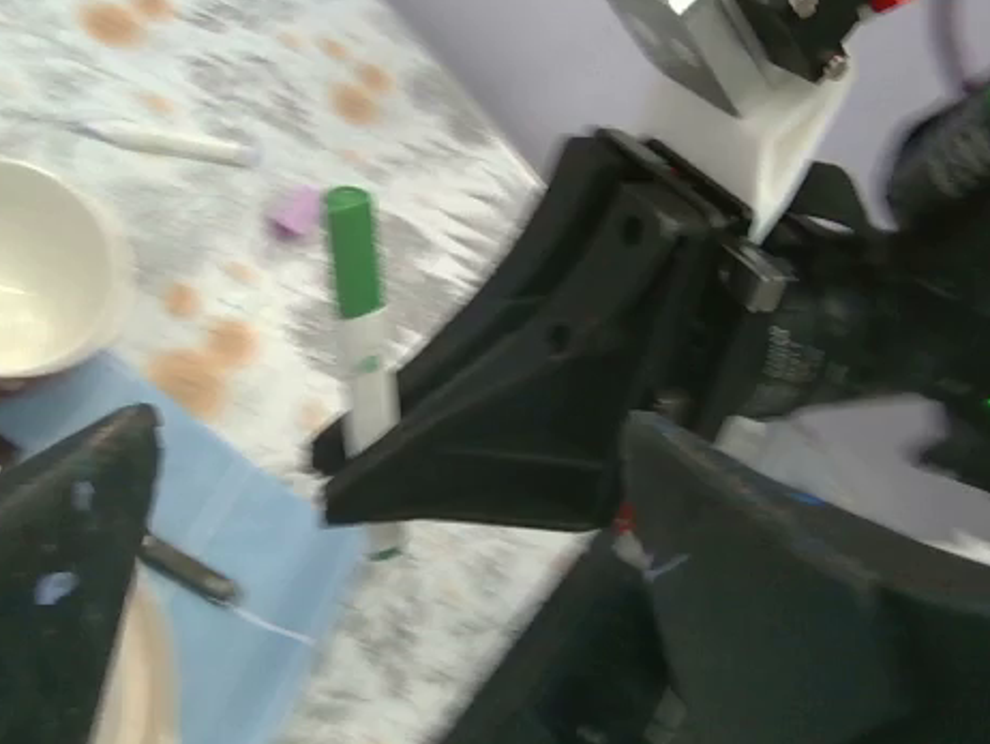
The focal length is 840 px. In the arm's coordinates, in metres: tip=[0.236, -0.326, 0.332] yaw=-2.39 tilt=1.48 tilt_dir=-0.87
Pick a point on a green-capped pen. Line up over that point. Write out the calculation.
Green-capped pen: pixel (350, 299)
Spot straight below the gripper: (65, 703)
Gap right in the image ~ 0.009 m
Gap up in the image ~ 0.057 m
Image right, in the arm's axes = (cos(yaw), sin(yaw)) = (cos(-2.39), sin(-2.39)) = (-0.731, -0.683)
Image up, in the arm's axes = (-sin(yaw), cos(yaw)) = (0.683, -0.731)
Move = gap right * image right + gap up * image up = 0.009 * (-0.731, -0.683) + 0.057 * (0.683, -0.731) = (0.032, -0.048) m
Target = tip + move = (0.236, -0.326) + (0.032, -0.048) = (0.268, -0.374) m
Length of the move = sqrt(0.032**2 + (-0.048)**2) = 0.058 m
Lined up before the move (within 0.02 m)? 0.058 >= 0.02, so no
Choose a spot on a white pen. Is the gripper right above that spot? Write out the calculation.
White pen: pixel (166, 142)
Spot straight below the gripper: (65, 703)
Gap right in the image ~ -0.013 m, after correcting for the viewing angle (in raw pixels, the point is right of the landing spot)
Gap up in the image ~ 0.331 m
Image right, in the arm's axes = (cos(yaw), sin(yaw)) = (cos(-2.39), sin(-2.39)) = (-0.731, -0.683)
Image up, in the arm's axes = (-sin(yaw), cos(yaw)) = (0.683, -0.731)
Move = gap right * image right + gap up * image up = -0.013 * (-0.731, -0.683) + 0.331 * (0.683, -0.731) = (0.236, -0.233) m
Target = tip + move = (0.236, -0.326) + (0.236, -0.233) = (0.472, -0.559) m
Length of the move = sqrt(0.236**2 + (-0.233)**2) = 0.332 m
Lined up (within 0.02 m)? 0.332 >= 0.02, so no
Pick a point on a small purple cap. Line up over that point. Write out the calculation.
Small purple cap: pixel (294, 211)
Spot straight below the gripper: (65, 703)
Gap right in the image ~ 0.079 m
Gap up in the image ~ 0.313 m
Image right, in the arm's axes = (cos(yaw), sin(yaw)) = (cos(-2.39), sin(-2.39)) = (-0.731, -0.683)
Image up, in the arm's axes = (-sin(yaw), cos(yaw)) = (0.683, -0.731)
Move = gap right * image right + gap up * image up = 0.079 * (-0.731, -0.683) + 0.313 * (0.683, -0.731) = (0.156, -0.283) m
Target = tip + move = (0.236, -0.326) + (0.156, -0.283) = (0.392, -0.609) m
Length of the move = sqrt(0.156**2 + (-0.283)**2) = 0.323 m
Lined up before the move (within 0.02 m)? 0.323 >= 0.02, so no
